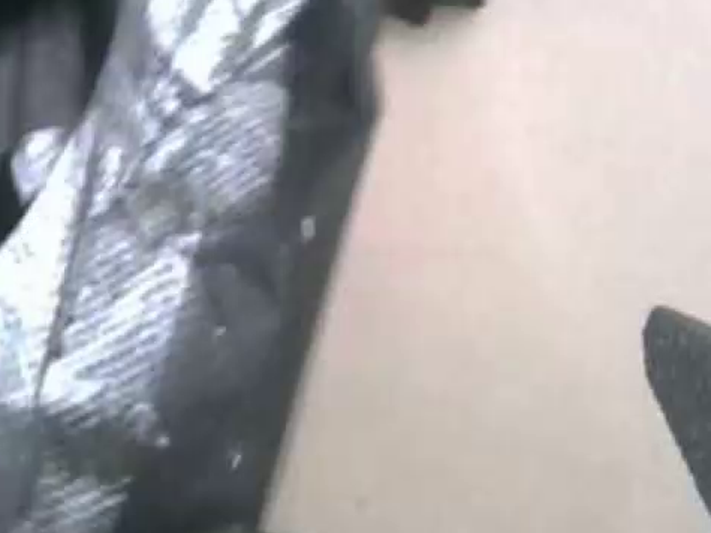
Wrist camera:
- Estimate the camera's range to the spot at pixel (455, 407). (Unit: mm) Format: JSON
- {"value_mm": 566}
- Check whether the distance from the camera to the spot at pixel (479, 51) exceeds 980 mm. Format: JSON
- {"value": false}
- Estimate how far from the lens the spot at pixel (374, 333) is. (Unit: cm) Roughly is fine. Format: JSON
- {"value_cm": 54}
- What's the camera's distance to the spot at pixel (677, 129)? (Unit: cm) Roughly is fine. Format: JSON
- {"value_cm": 45}
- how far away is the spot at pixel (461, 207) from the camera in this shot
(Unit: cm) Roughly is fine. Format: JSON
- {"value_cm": 49}
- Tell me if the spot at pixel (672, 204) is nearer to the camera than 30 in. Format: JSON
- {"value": true}
